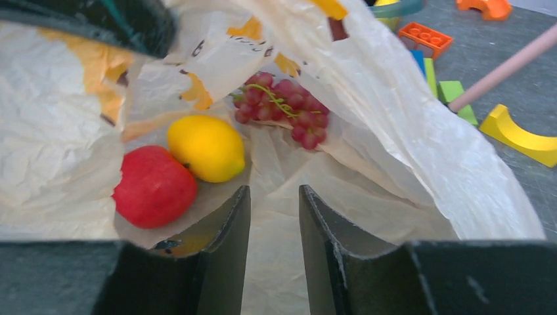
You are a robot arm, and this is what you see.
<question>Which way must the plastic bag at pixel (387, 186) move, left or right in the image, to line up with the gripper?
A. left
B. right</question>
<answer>A</answer>
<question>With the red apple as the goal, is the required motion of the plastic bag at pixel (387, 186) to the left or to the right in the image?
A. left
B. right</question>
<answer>A</answer>
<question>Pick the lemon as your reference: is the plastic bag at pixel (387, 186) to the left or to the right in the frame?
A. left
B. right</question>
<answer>B</answer>
